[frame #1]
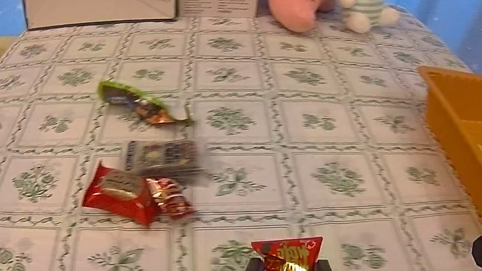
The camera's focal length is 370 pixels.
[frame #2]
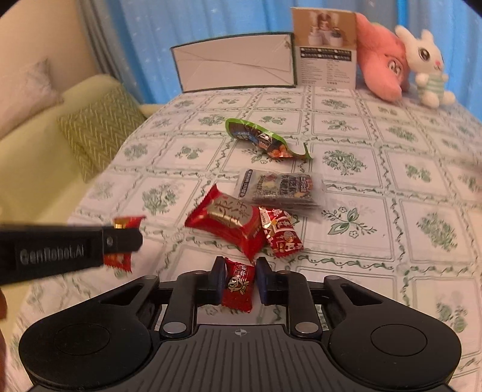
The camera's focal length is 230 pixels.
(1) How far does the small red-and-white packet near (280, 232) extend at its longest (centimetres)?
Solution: 4.1
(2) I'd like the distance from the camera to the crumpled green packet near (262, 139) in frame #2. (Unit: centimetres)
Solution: 25.4
